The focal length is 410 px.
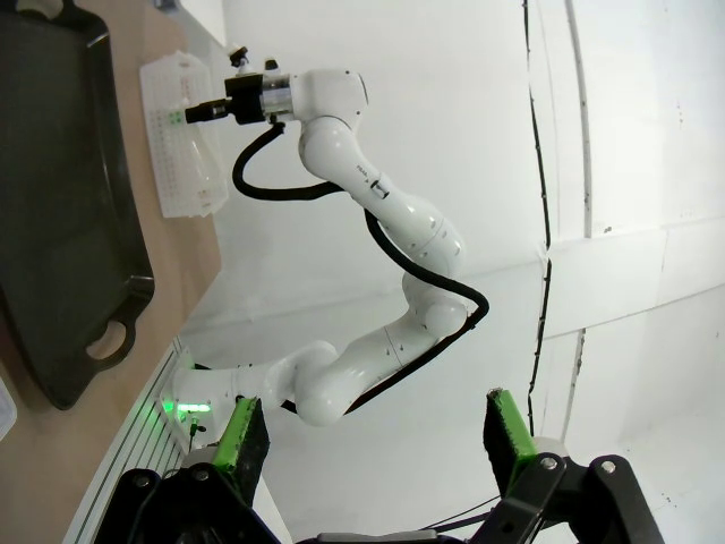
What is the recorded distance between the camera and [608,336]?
71.87 inches

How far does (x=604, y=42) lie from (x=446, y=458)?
2.12m

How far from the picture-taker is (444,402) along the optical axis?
5.867 feet

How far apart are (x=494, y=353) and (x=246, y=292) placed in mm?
1105

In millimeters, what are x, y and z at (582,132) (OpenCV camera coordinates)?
(941, -620, 1510)

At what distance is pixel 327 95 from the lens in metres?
0.62

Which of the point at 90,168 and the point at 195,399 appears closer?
the point at 90,168

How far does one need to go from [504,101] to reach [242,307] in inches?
53.53

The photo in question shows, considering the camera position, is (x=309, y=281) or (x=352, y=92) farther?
(x=309, y=281)

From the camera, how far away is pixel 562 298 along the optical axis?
1.73 metres

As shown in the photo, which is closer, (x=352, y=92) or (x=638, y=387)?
(x=352, y=92)

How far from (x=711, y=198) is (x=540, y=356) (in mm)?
1358

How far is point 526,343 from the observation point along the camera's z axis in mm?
1756

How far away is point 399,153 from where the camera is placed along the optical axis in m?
1.48

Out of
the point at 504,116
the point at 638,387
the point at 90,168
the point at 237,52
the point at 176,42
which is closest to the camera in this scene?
the point at 90,168

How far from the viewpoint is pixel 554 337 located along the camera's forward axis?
1.78 meters

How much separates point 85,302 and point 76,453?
163mm

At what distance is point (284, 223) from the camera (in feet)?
5.09

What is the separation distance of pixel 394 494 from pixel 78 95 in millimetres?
2129

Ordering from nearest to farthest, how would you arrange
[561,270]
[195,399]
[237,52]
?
1. [237,52]
2. [195,399]
3. [561,270]

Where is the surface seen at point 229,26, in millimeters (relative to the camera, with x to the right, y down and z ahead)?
(-486, -913, 1252)

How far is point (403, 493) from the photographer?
76.49 inches

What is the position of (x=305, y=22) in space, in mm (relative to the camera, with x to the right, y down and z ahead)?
(-208, -923, 1283)
